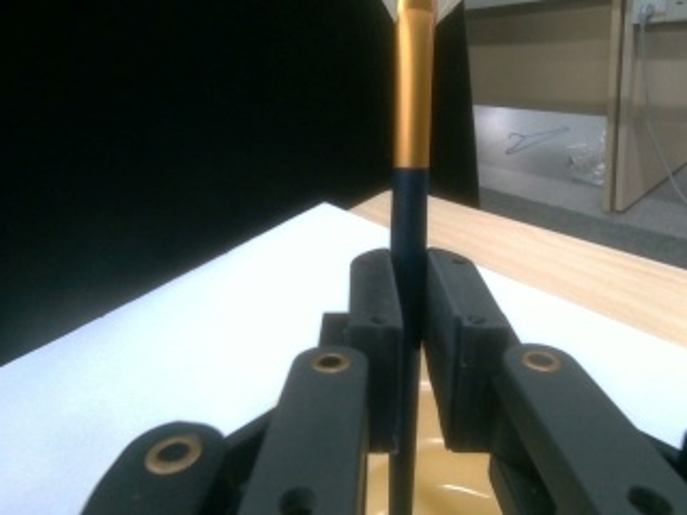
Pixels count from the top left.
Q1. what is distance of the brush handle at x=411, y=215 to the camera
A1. 8.4cm

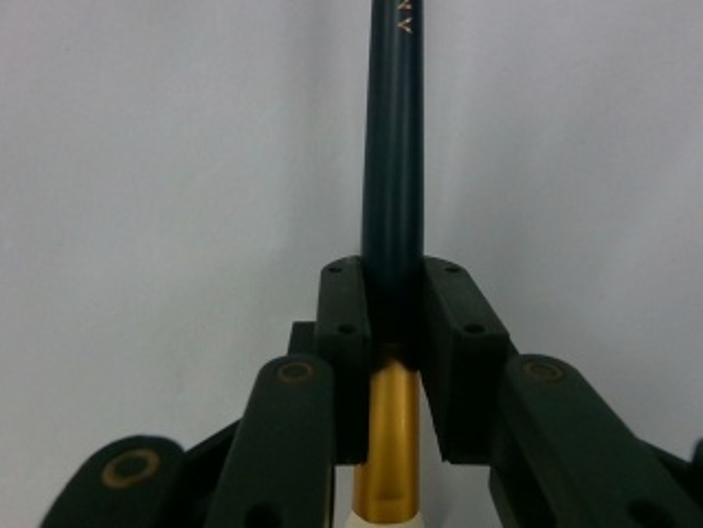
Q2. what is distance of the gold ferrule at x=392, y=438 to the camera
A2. 9.7cm

